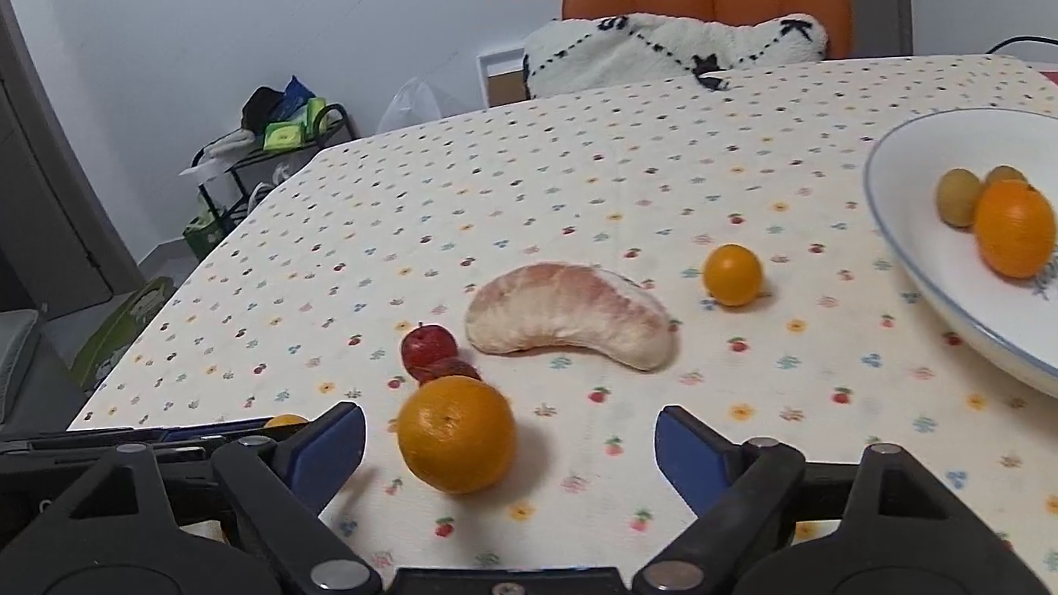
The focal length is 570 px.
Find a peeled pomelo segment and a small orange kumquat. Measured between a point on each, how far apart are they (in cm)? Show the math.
Peeled pomelo segment: at (572, 316), depth ≈ 22.6 cm
Small orange kumquat: at (732, 275), depth ≈ 21.4 cm
Difference across the image ≈ 6.6 cm
Depth difference = 22.6 - 21.4 = 1.2 cm
Total distance = √(difference across the image² + depth difference²) = √(6.6² + 1.2²) = 6.7 cm
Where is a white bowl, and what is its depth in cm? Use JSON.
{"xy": [949, 275], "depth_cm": 18.7}
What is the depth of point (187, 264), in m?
2.340
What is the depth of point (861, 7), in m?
1.336
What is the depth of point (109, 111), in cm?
206.9
